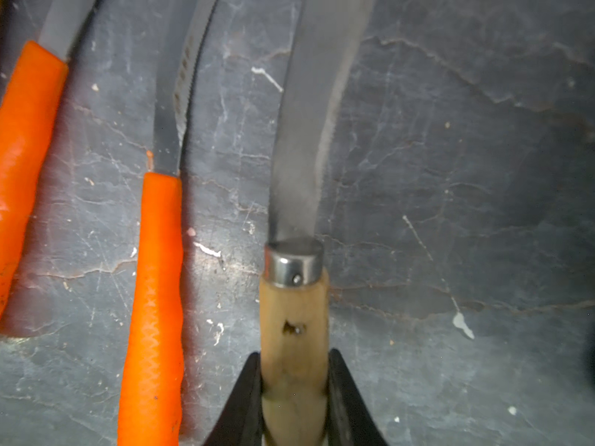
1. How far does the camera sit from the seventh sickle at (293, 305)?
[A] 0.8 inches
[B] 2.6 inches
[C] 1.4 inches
B
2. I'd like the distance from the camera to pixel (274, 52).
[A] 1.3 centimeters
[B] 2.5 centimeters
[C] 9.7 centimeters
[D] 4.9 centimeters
C
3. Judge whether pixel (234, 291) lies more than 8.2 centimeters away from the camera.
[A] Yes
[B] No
A
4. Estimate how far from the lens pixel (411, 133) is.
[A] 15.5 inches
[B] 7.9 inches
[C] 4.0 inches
C
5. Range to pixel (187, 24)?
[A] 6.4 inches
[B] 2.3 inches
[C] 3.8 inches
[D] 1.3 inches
C
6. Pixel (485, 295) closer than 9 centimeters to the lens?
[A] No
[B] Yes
A
